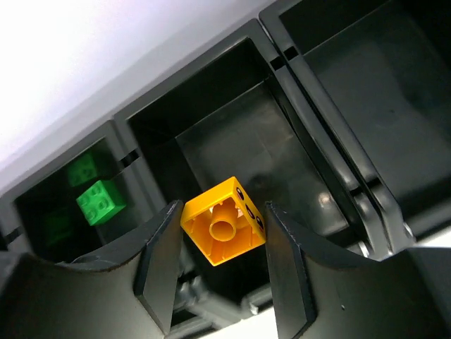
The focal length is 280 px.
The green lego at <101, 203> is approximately 1.5 inches in width.
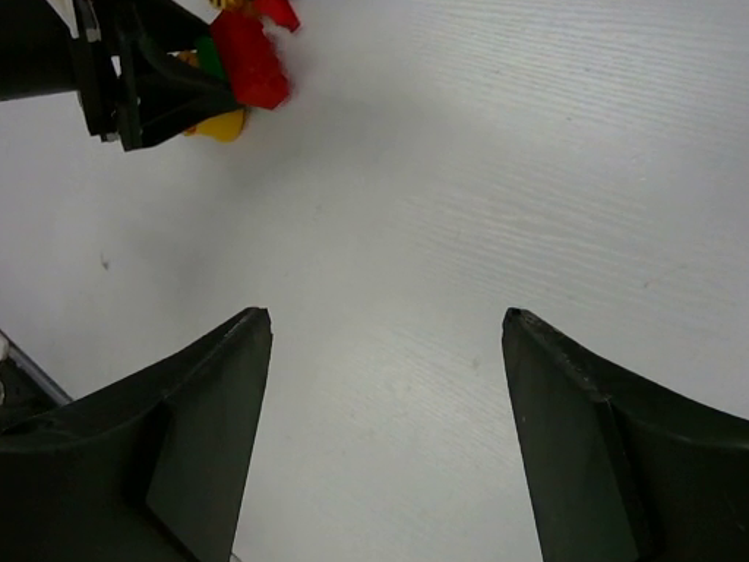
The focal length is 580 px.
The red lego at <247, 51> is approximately 1.4 inches in width.
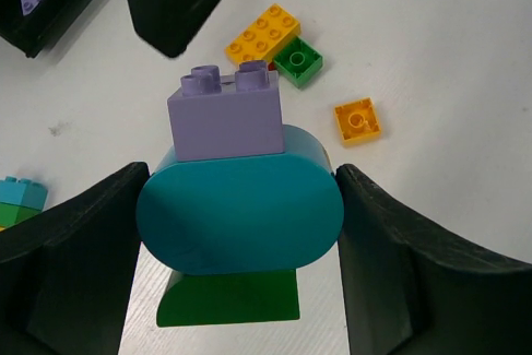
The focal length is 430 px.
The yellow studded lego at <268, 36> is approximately 1.4 inches in width.
